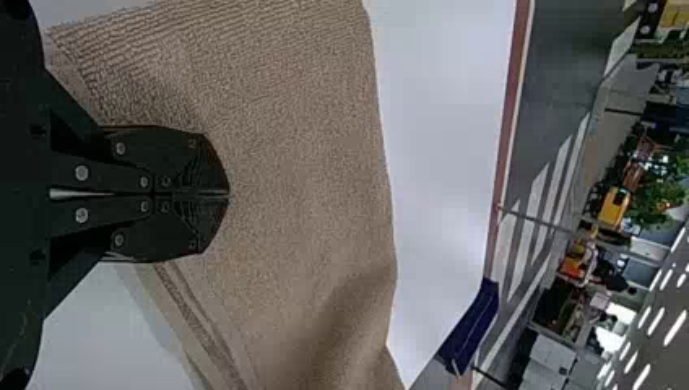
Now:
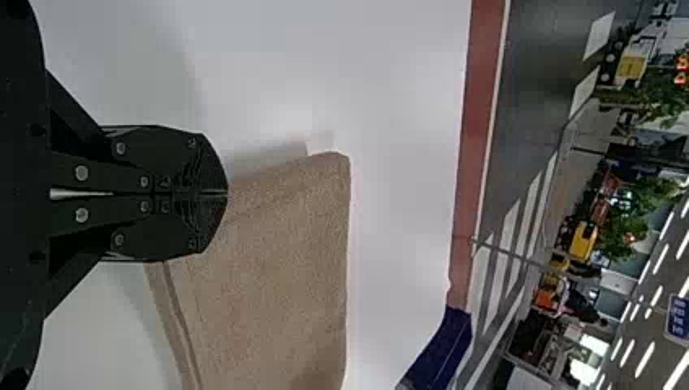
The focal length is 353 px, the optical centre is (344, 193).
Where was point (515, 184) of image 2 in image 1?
[544, 147]
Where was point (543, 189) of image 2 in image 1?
[573, 153]
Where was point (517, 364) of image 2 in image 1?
[541, 333]
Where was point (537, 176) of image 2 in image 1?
[566, 140]
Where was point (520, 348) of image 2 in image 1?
[545, 317]
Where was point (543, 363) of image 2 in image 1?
[567, 331]
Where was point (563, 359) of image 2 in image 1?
[587, 328]
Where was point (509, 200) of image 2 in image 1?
[537, 166]
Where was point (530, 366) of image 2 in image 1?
[554, 334]
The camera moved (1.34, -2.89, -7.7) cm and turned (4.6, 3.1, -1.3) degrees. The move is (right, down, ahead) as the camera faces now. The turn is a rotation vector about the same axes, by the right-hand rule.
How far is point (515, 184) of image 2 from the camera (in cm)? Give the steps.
In image 1: (544, 147)
Lens distortion: small
Corrected for the turn = (544, 147) rotated by (-4.6, -3.1, 1.3) degrees = (519, 181)
Parallax in x = 519 - 515 = 4 px, too small to triangulate
Depth ≈ 447.2 cm
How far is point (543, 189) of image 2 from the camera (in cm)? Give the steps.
In image 1: (573, 153)
Lens distortion: small
Corrected for the turn = (573, 153) rotated by (-4.6, -3.1, 1.3) degrees = (546, 187)
Parallax in x = 546 - 543 = 3 px, too small to triangulate
Depth ≈ 595.1 cm
